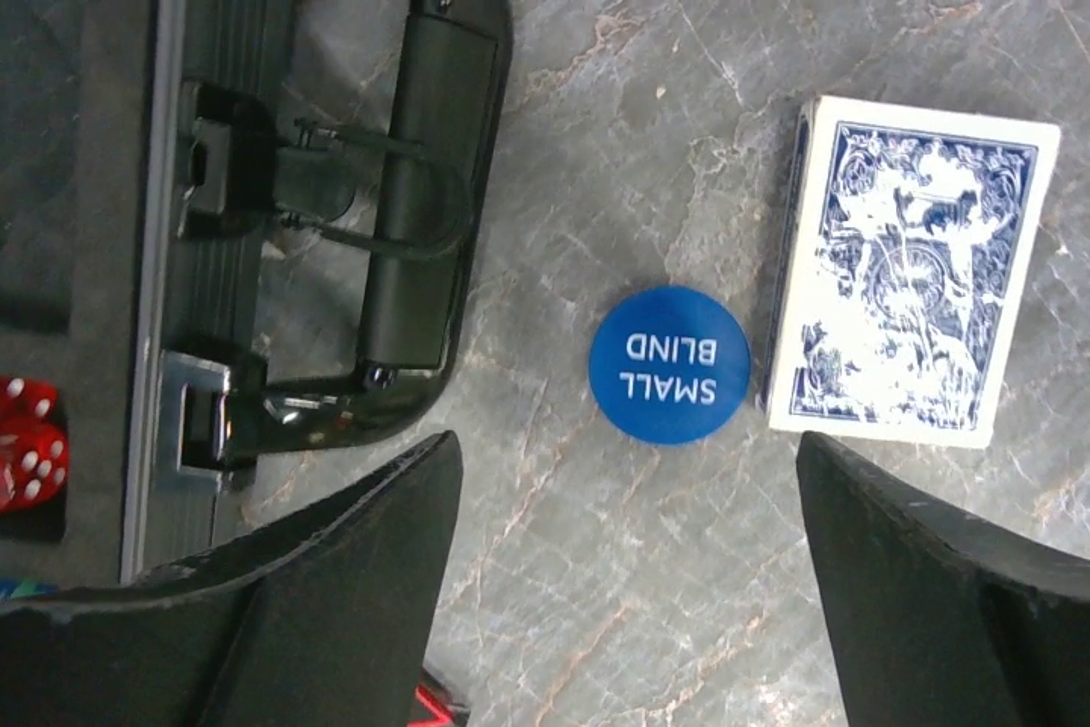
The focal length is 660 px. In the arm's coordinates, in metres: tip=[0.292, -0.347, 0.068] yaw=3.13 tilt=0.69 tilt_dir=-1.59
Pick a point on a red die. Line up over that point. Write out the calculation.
Red die: at (26, 446)
Going straight down, the gripper lands at: (628, 395)
Error right in the image ≈ -0.146 m
Error up in the image ≈ -0.002 m
Image right, in the arm's axes = (cos(yaw), sin(yaw)) = (cos(3.13), sin(3.13)) = (-1.000, 0.012)
Image up, in the arm's axes = (-sin(yaw), cos(yaw)) = (-0.012, -1.000)
Move = error right × image right + error up × image up = -0.146 × (-1.000, 0.012) + (-0.002) × (-0.012, -1.000) = (0.146, 0.000) m
New position = tip + move = (0.292, -0.347) + (0.146, 0.000) = (0.438, -0.347) m
Length of the move = √(0.146² + 0.000²) = 0.146 m
Already lined up (within 0.02 m)? 0.146 ≥ 0.02, so no
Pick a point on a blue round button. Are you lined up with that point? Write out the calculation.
Blue round button: at (668, 347)
Going straight down, the gripper lands at: (628, 395)
Error right in the image ≈ 0.012 m
Error up in the image ≈ 0.015 m
Image right, in the arm's axes = (cos(yaw), sin(yaw)) = (cos(3.13), sin(3.13)) = (-1.000, 0.012)
Image up, in the arm's axes = (-sin(yaw), cos(yaw)) = (-0.012, -1.000)
Move = error right × image right + error up × image up = 0.012 × (-1.000, 0.012) + 0.015 × (-0.012, -1.000) = (-0.012, -0.015) m
New position = tip + move = (0.292, -0.347) + (-0.012, -0.015) = (0.280, -0.362) m
Length of the move = √((-0.012)² + (-0.015)²) = 0.019 m
Lined up (within 0.02 m)? 0.019 < 0.02, so yes
